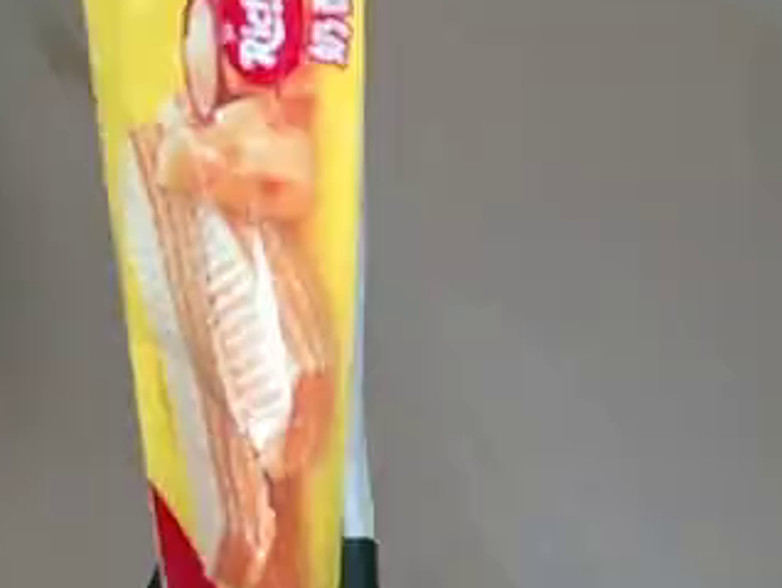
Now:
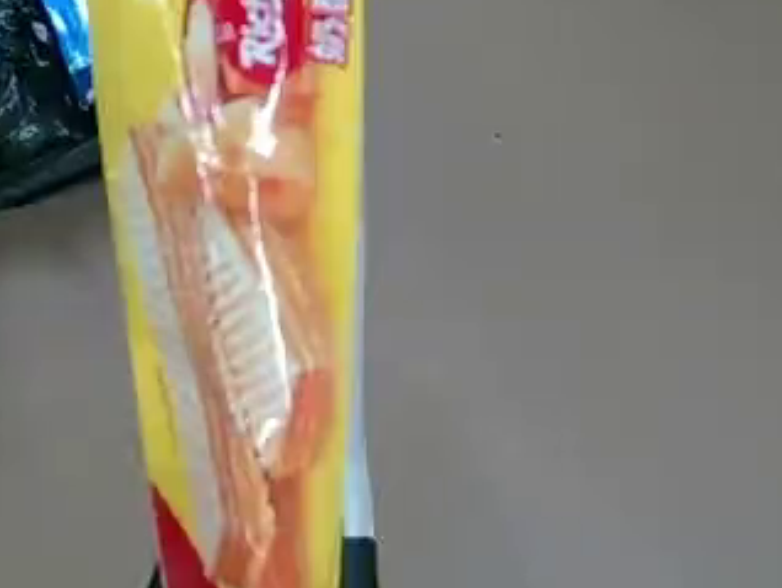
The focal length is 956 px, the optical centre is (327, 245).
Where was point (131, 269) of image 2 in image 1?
moved
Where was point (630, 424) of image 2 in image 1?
[407, 87]
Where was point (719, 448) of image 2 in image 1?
[499, 107]
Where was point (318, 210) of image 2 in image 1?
moved
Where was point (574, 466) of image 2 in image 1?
hidden
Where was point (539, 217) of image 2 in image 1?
out of view
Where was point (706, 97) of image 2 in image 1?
out of view
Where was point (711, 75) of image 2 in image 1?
out of view
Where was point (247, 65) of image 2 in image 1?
moved
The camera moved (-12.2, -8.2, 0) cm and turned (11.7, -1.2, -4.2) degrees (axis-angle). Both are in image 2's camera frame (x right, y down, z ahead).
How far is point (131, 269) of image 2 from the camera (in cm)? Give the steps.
Same point in image 1: it moved, so can't triangulate
Depth ≈ 11.9 cm
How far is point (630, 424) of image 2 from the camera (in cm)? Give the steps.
Same point in image 1: (407, 87)
Lens distortion: small
Corrected for the turn = (407, 87) rotated by (-11.7, 1.2, 4.2) degrees = (430, 290)
Parallax in x = 430 − 630 = -200 px
Pixels from centre = 430 − 327 = 103 px
Depth = (focal length × move right − pixels from centre × move ahead) / parallax = (956 × (-12.2) − 103 × 0) / (-200) = (-11663.2 − 0) / (-200) = -11663.2 / (-200) = 58.3 cm
